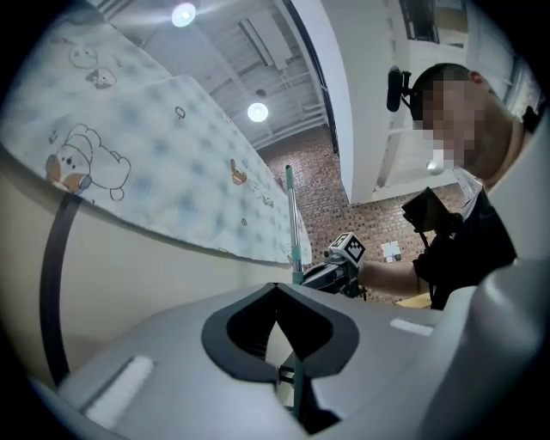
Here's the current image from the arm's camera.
**Tell me if the spot at (205,268) is beyond 0.14 m from the camera. Write 1 for yes and 0 for no.**
1

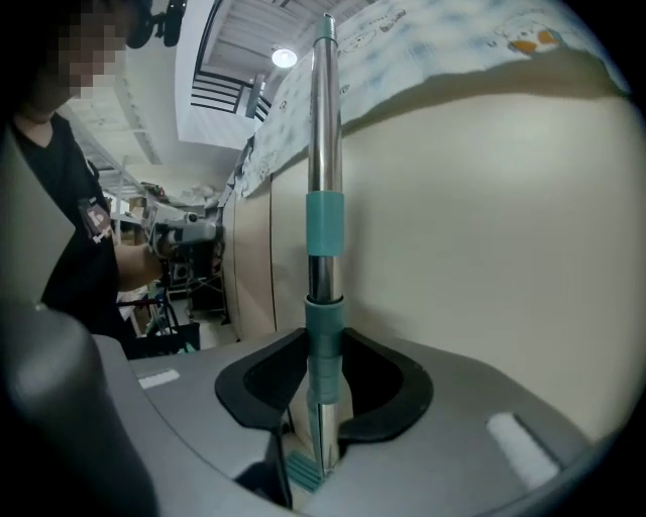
**Tell me if the spot at (424,295) is beyond 0.2 m from the camera. Write 1 for yes and 0 for no.**
0

